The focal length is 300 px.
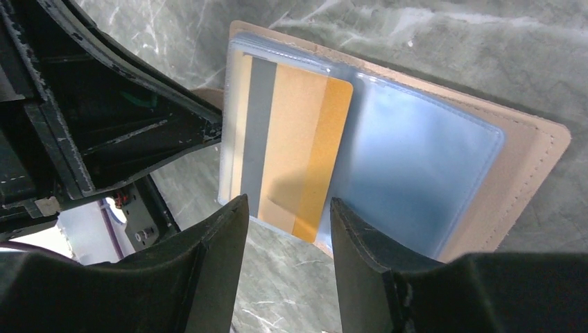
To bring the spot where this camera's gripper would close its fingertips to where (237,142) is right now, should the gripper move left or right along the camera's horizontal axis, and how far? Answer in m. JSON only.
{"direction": "left", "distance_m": 0.028}

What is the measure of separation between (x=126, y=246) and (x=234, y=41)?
1.222ft

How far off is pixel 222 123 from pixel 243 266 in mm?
119

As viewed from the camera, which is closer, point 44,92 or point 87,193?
point 44,92

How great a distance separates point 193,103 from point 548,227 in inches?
6.45

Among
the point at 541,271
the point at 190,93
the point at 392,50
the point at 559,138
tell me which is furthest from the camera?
the point at 190,93

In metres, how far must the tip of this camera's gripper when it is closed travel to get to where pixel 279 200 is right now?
0.013

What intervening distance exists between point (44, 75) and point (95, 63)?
0.019m

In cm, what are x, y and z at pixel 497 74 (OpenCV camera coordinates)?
(6.7, -3.1, 10.1)

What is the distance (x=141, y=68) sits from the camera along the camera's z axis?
15.1 cm

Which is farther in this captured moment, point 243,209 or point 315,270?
point 315,270

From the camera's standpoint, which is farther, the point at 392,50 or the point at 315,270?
the point at 315,270

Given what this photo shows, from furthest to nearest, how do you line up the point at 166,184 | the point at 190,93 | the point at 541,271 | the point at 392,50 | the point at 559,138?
the point at 166,184 → the point at 190,93 → the point at 392,50 → the point at 559,138 → the point at 541,271

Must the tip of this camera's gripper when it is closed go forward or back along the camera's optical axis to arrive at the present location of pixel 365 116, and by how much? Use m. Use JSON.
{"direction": "back", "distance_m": 0.024}

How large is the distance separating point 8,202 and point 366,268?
0.449ft

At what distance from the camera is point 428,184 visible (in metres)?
0.117

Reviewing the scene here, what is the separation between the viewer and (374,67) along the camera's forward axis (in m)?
0.126

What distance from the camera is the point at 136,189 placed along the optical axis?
0.999ft

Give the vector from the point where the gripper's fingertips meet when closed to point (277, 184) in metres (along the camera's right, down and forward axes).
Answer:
(-0.006, -0.008, 0.010)

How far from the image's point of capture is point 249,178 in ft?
0.552

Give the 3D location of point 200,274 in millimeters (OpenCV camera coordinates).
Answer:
(-25, 28, 76)

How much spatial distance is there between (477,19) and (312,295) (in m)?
0.169

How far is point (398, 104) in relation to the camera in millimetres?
116

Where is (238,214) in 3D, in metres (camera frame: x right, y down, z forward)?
(-0.024, 0.020, 0.120)

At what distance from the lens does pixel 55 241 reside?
727 millimetres

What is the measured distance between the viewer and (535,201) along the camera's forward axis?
10.4 centimetres

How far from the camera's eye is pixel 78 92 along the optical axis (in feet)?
0.412
